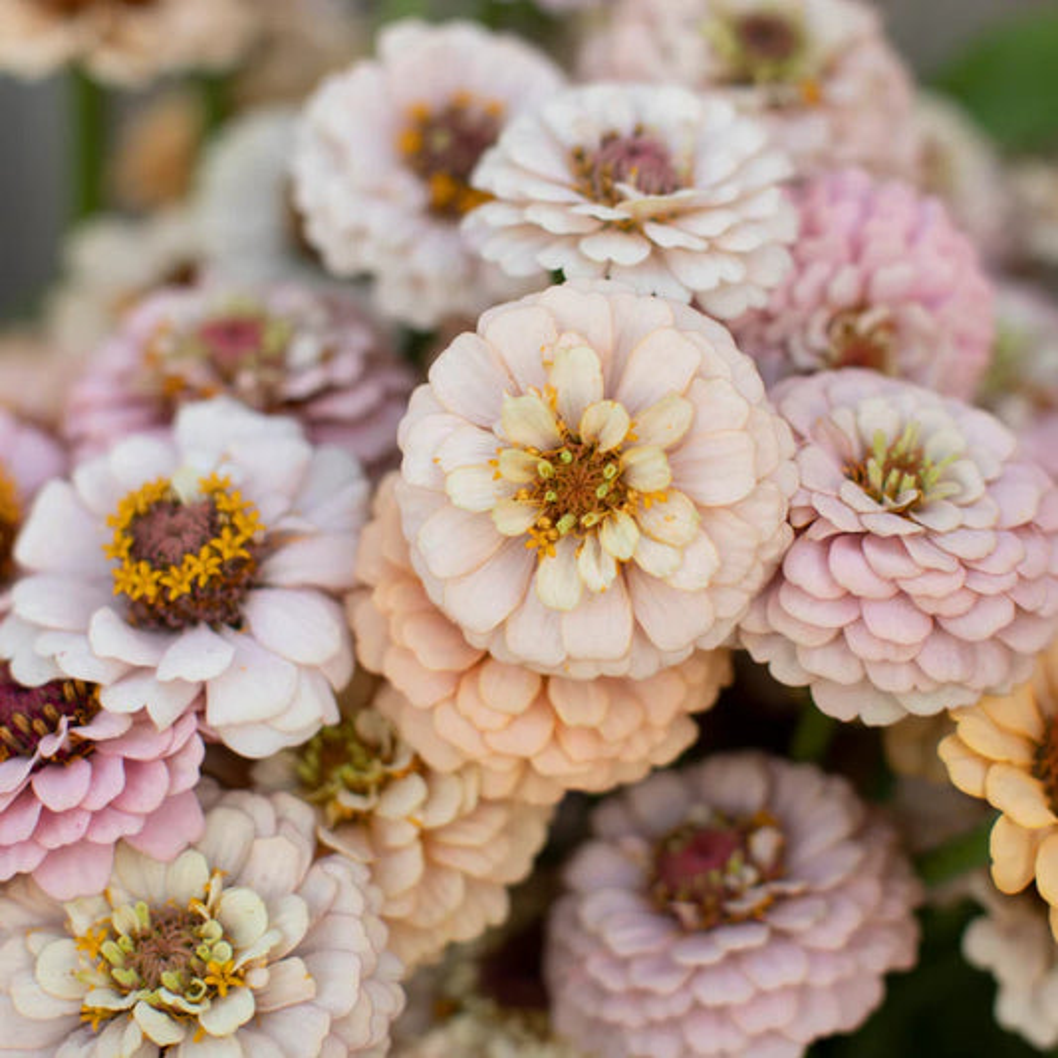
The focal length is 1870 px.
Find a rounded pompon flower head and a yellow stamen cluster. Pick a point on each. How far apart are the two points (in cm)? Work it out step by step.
Rounded pompon flower head: pixel (596, 483), depth ≈ 24.5 cm
Yellow stamen cluster: pixel (159, 959), depth ≈ 24.6 cm
Gap across the image ≈ 8.5 cm
Depth gap = 24.6 − 24.5 = 0.1 cm
Distance = √(gap across the image² + depth gap²) = √(8.5² + 0.1²) = 8.5 cm
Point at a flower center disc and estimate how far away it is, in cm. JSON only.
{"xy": [185, 554], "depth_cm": 26.0}
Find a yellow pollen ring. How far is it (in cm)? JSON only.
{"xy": [189, 564], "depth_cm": 26.0}
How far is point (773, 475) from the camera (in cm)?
24.2
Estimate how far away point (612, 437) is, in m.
0.243
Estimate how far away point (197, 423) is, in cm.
28.1
